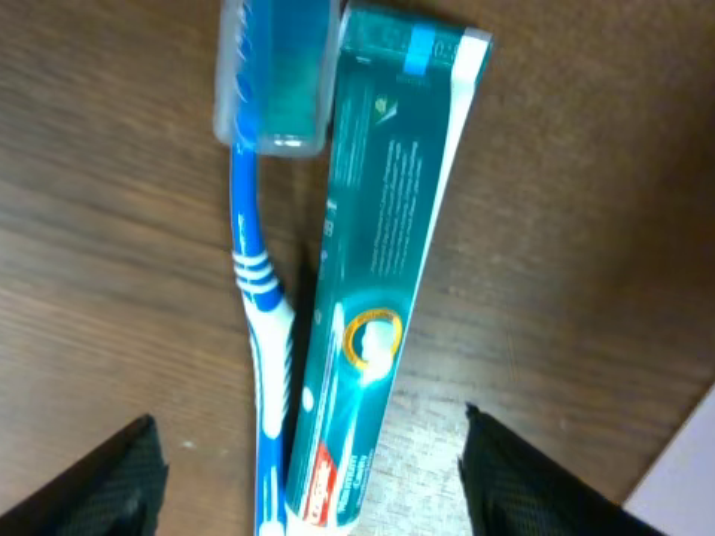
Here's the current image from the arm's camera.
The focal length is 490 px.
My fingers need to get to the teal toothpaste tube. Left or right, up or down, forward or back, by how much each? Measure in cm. right by 2.1; up by 6.7; forward by 4.0
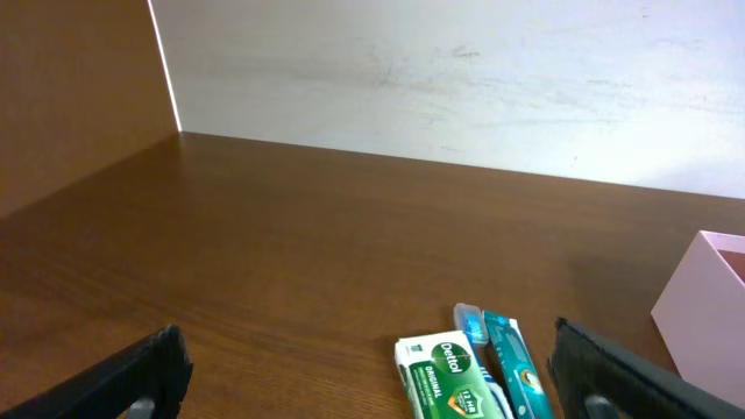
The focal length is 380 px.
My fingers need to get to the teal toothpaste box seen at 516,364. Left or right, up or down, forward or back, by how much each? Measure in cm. right by 10.3; down by 14.8; forward by 12.4
